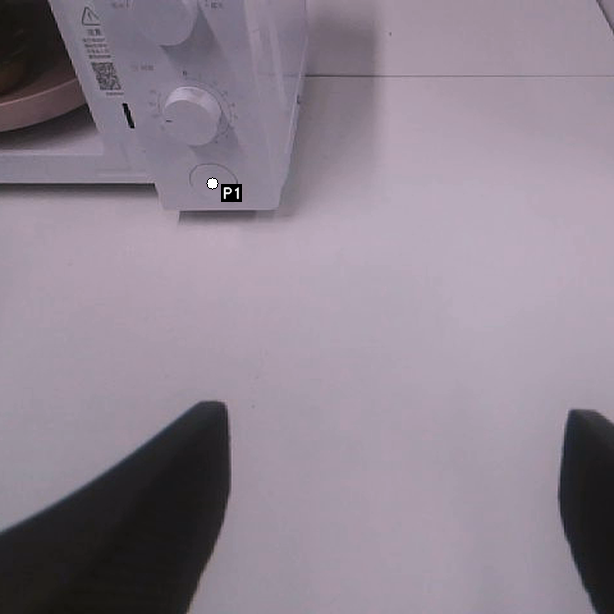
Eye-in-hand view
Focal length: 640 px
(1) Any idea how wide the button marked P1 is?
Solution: About 3.6 cm.
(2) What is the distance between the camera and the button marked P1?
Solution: About 49.4 cm.
